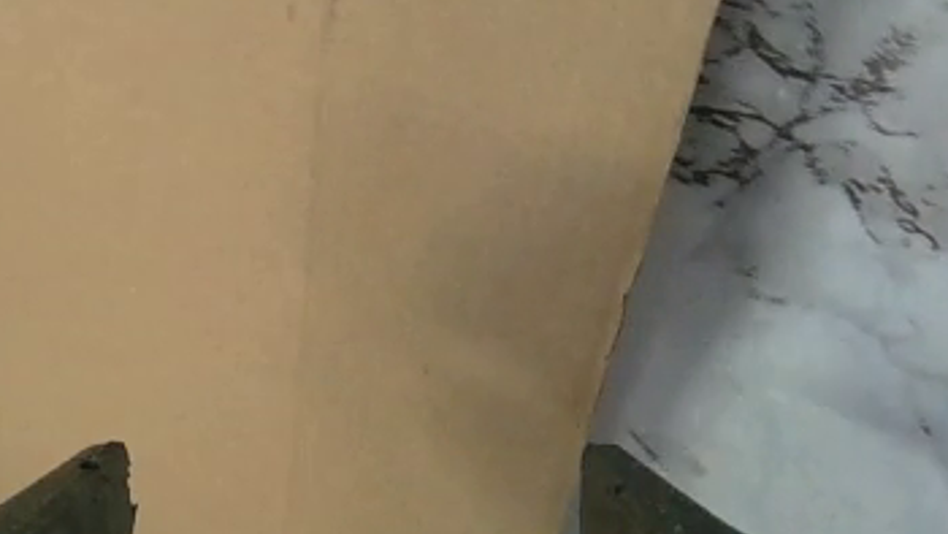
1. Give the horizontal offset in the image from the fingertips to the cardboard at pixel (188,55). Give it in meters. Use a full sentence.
Taken left-right from the claw, the cardboard at pixel (188,55) is located 0.034m left.
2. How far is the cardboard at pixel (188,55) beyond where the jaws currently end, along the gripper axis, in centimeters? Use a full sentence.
The approach depth from the fingertips to the cardboard at pixel (188,55) is about 9.2cm.
